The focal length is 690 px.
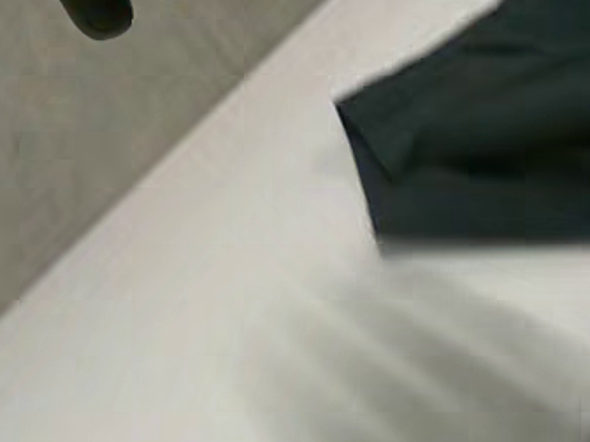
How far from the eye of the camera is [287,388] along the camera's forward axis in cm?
32.0

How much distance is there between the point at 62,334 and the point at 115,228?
0.406 feet

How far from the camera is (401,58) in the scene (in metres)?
0.49

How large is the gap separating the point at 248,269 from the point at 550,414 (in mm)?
229

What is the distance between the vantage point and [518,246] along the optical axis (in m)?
0.28

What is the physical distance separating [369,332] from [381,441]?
0.186 feet

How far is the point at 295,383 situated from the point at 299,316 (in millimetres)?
42

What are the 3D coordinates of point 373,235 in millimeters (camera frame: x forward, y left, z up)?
(357, -41, -7)

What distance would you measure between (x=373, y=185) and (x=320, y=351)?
101mm

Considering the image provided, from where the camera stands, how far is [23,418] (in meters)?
0.48

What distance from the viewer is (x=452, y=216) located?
0.32m

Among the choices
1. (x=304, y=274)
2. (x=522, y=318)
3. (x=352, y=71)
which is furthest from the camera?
(x=352, y=71)

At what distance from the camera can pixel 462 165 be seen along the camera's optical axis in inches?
13.17

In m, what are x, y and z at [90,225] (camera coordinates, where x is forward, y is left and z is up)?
(0.681, 0.194, -0.003)

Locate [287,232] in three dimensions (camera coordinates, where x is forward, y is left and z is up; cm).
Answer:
(42.1, 0.4, -0.6)

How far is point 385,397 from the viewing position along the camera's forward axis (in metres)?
0.28

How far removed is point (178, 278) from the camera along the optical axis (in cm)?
47.6

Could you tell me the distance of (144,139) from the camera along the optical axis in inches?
26.88

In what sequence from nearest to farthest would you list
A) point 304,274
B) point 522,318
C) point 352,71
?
point 522,318, point 304,274, point 352,71

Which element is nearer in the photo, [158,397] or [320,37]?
[158,397]

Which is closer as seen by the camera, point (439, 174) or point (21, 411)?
point (439, 174)

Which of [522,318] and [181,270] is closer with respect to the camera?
[522,318]

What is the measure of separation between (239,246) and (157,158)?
0.27 metres
